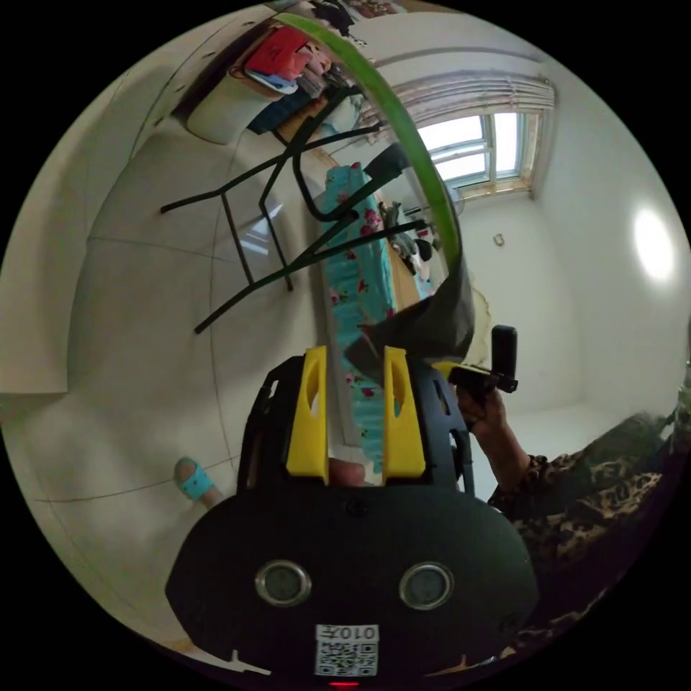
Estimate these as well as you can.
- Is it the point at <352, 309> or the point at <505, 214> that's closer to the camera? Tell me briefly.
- The point at <352, 309>, it seems.
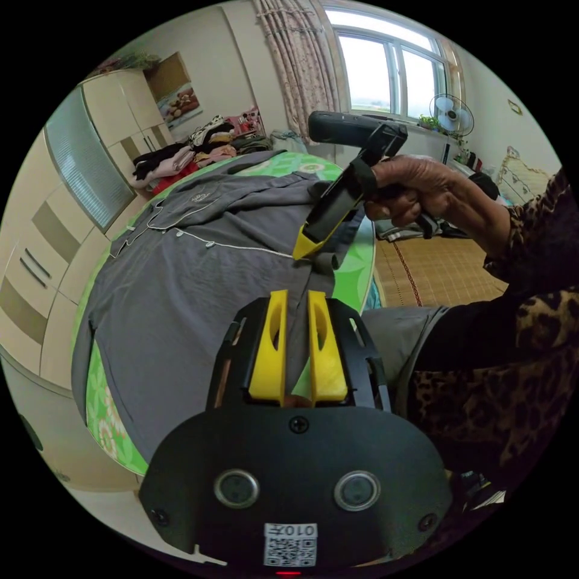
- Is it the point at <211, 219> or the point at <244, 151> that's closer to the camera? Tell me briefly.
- The point at <211, 219>, it seems.
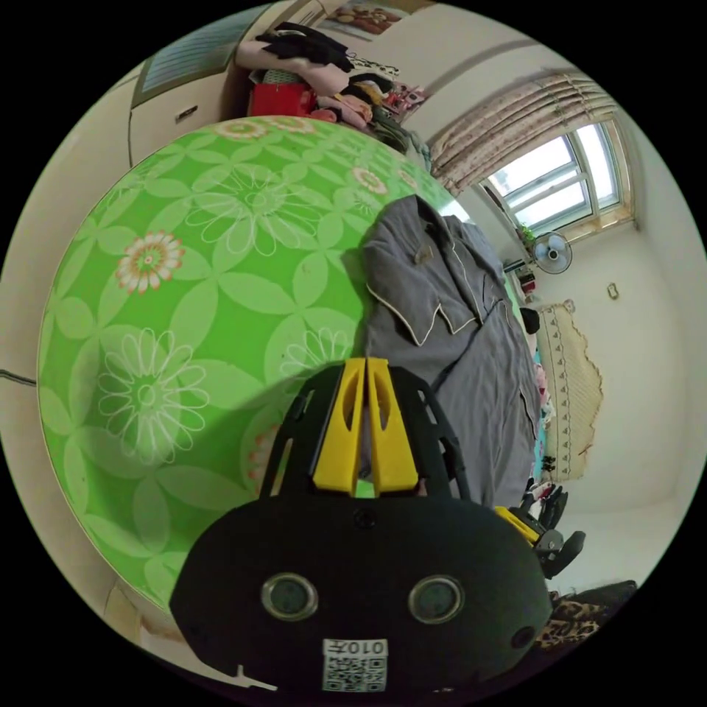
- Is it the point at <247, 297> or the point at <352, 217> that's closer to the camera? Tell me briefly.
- The point at <247, 297>, it seems.
